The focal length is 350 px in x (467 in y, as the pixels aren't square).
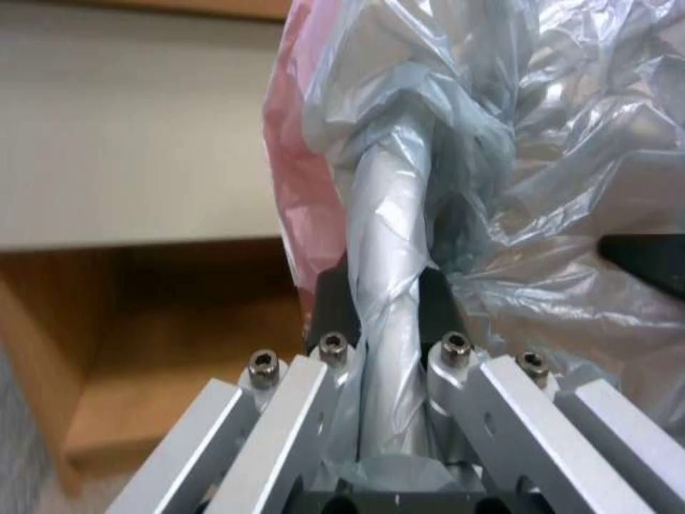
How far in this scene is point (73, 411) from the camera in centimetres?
42.3

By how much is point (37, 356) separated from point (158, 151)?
23.1 cm

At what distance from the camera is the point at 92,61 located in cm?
24.8

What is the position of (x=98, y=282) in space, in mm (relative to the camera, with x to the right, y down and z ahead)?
(-355, 27, 500)

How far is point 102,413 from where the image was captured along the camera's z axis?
0.433 metres

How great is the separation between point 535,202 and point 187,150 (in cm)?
25.9

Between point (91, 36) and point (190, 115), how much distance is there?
0.072 meters

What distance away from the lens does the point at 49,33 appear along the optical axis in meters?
0.236

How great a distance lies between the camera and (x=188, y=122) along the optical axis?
280 mm

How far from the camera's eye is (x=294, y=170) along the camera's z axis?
0.150 meters

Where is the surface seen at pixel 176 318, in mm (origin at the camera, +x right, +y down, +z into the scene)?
(-267, 74, 558)

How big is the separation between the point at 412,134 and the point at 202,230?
25.3cm

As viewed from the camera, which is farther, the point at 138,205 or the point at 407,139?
the point at 138,205

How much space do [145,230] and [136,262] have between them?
0.376 meters

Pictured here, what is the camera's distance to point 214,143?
0.959 feet

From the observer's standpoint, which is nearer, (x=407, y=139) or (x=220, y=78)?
(x=407, y=139)

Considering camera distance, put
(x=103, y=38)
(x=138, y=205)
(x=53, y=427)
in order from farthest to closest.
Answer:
(x=53, y=427) > (x=138, y=205) > (x=103, y=38)

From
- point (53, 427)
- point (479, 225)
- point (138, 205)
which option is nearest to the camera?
point (479, 225)

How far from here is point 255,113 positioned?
290 millimetres

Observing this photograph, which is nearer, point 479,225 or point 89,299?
point 479,225

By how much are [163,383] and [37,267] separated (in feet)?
0.598

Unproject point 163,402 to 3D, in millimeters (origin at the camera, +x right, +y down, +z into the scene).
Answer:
(-235, 143, 453)

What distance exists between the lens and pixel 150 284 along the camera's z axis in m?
0.607
